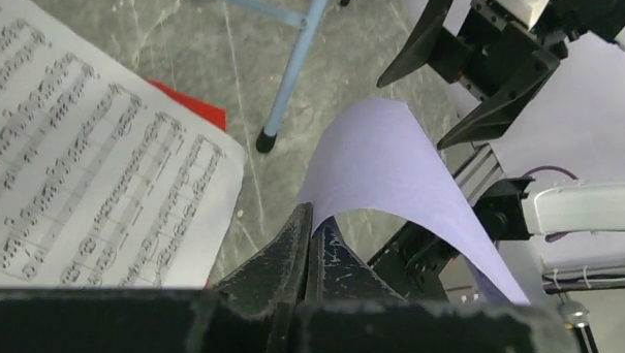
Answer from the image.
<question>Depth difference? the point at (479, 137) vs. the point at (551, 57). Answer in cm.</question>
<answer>5.8 cm</answer>
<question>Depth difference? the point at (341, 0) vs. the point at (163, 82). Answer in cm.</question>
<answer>23.1 cm</answer>
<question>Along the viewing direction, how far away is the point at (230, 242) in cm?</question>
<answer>43.7 cm</answer>
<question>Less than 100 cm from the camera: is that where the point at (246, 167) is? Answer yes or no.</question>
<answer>Yes</answer>
